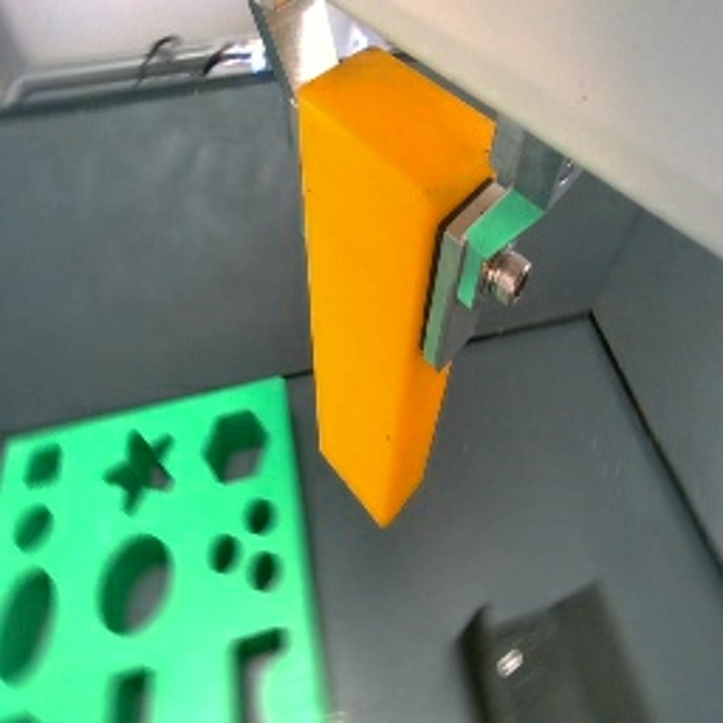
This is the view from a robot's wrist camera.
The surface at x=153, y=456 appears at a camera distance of 15.1in.
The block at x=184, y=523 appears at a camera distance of 13.0in.
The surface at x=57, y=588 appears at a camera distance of 12.2in.
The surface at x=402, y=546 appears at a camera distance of 14.7in.
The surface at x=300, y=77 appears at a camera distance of 5.0in.
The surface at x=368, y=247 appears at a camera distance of 5.0in.
